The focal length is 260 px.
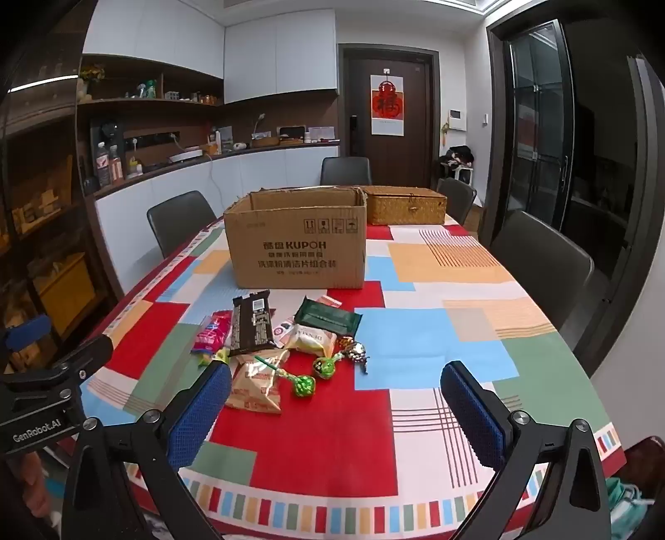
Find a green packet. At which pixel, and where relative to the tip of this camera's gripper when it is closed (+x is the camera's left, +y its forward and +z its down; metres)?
[328,318], offset (0.011, 0.231, 0.009)

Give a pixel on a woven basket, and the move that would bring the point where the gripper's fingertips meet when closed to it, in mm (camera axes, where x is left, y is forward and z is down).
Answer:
[405, 206], offset (-206, 589, -274)

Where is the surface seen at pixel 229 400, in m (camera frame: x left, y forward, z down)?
(0.119, 0.247, 0.127)

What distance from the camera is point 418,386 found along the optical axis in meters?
0.271

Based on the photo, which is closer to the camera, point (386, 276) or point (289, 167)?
point (386, 276)

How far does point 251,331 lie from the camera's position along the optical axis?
1.026ft

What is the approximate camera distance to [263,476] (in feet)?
0.597

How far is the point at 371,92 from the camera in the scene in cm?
199.4

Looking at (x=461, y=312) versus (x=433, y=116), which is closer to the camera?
(x=461, y=312)

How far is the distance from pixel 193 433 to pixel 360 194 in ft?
1.487

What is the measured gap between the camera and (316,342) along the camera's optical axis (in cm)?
30.7

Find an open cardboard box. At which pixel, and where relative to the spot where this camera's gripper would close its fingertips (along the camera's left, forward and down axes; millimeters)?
[297,241], offset (62, 269, -107)

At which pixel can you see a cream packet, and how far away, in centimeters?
[312,341], 30.7 centimeters

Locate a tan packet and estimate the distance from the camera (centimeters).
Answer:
[256,386], 24.5 centimeters

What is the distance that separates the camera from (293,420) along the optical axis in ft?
0.784

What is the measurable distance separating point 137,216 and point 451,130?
262.3 cm

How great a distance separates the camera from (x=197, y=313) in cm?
39.5

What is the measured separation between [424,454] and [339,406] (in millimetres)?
104

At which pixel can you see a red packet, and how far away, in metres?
[214,330], 0.316 metres

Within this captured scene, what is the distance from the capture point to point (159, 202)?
3.532 feet

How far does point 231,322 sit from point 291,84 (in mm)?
2168

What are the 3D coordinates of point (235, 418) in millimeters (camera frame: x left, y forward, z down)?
(109, 236, 143)

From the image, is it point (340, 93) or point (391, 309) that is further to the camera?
point (340, 93)
